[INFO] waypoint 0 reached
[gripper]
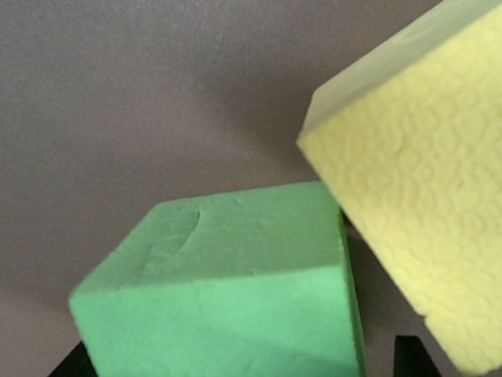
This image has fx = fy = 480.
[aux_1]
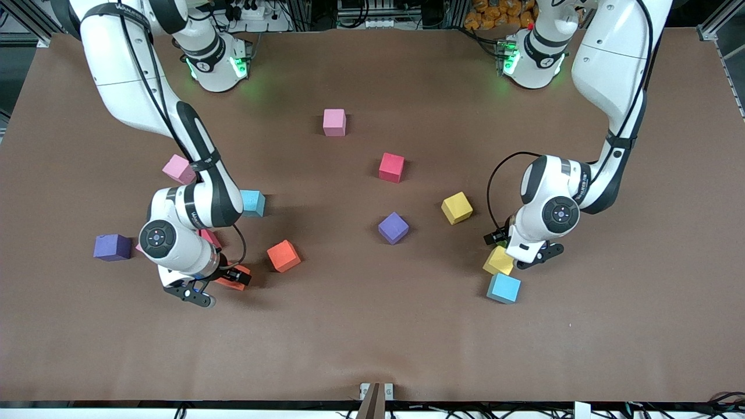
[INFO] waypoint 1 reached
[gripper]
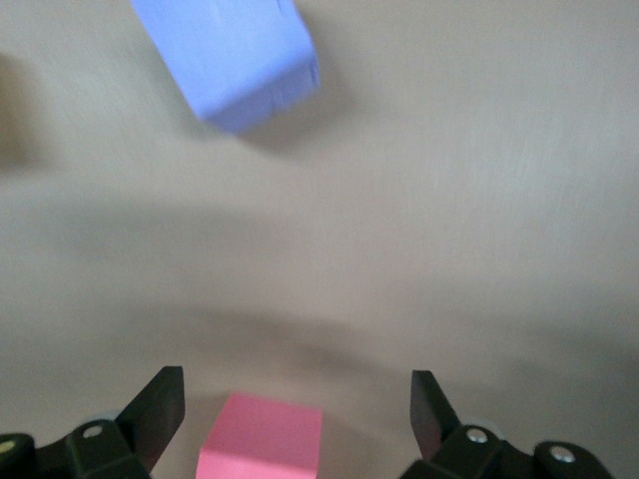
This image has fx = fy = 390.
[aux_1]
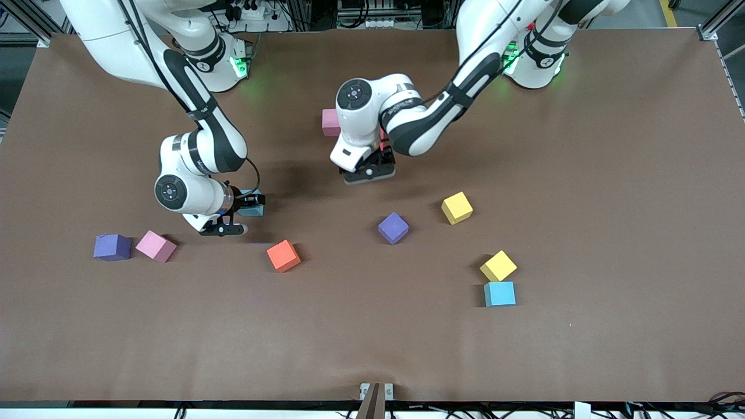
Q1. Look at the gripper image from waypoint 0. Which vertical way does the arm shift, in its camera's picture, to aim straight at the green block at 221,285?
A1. To aim directly at the green block at 221,285, the end effector must shift, in its own camera frame, up.

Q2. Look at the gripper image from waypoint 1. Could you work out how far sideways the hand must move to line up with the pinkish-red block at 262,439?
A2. Relative to the jaws, the side-to-side position of the pinkish-red block at 262,439 is 0.9 inches to the left.

